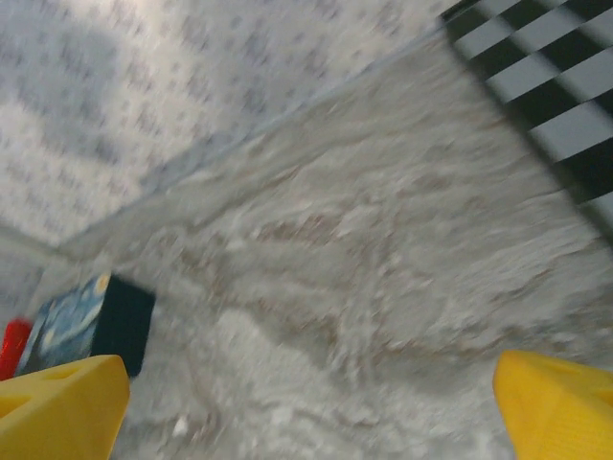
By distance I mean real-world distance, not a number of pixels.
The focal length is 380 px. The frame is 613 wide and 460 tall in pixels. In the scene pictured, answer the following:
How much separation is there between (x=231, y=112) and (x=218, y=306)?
0.323m

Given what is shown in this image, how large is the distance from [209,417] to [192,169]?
43.0cm

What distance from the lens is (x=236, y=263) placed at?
0.481 m

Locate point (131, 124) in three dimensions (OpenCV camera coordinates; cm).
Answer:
(-29.4, -17.8, 62.2)

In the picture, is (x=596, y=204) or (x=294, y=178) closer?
(x=596, y=204)

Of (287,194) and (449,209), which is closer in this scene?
(449,209)

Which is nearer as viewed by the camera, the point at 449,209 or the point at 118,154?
the point at 449,209

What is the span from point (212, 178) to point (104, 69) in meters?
0.219

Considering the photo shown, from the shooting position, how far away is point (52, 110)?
0.596 meters

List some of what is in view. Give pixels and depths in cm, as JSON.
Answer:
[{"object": "box", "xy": [86, 321], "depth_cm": 46.8}]

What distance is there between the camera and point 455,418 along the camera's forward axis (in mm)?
265

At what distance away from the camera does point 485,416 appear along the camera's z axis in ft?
0.838

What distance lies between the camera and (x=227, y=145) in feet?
2.139

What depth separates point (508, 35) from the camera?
359 mm

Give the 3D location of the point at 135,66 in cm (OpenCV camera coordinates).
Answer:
(-25.2, -24.0, 54.3)

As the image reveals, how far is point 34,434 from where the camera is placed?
0.212 feet

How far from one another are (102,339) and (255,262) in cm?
21.1

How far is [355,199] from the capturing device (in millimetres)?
420
